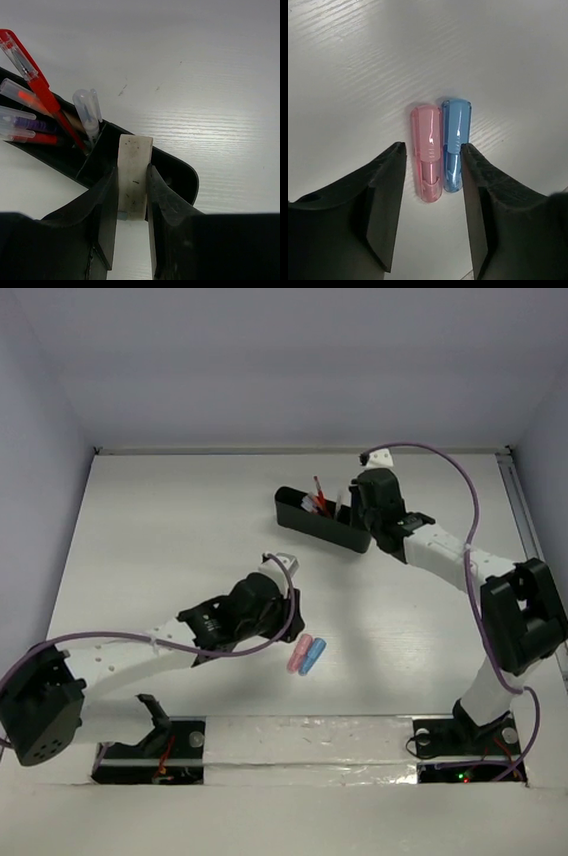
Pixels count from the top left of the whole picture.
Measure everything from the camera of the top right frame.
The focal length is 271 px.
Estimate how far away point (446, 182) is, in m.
0.25
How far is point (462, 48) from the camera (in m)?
0.25
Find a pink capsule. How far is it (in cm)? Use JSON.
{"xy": [425, 138], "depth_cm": 23.3}
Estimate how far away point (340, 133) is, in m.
0.22
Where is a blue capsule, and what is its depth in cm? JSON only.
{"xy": [455, 125], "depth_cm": 23.9}
